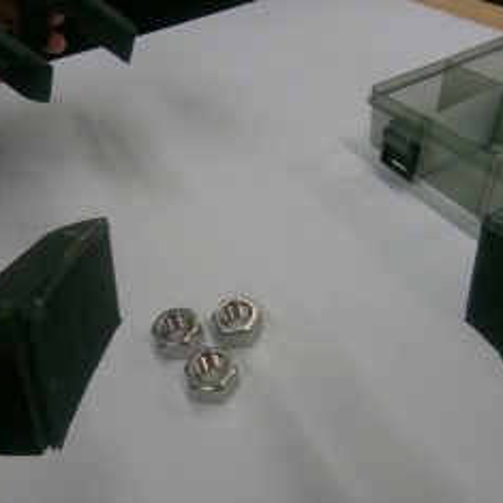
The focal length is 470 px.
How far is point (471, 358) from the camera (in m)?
0.197
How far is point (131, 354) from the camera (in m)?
0.217
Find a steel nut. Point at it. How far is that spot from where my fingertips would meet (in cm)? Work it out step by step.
Where the fingertips would meet: at (297, 283), depth ≈ 11.2 cm
Steel nut: at (236, 315), depth ≈ 22.3 cm
Forward = object depth − fingertip depth = 22.3 − 11.2 = 11.1 cm
Right of the fingertips ≈ -2.0 cm
Down from the fingertips ≈ 2.2 cm
Total distance = √(forward² + right² + down²) = √(11.1² + (-2.0)² + 2.2²) = 11.5 cm
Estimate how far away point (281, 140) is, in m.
0.336
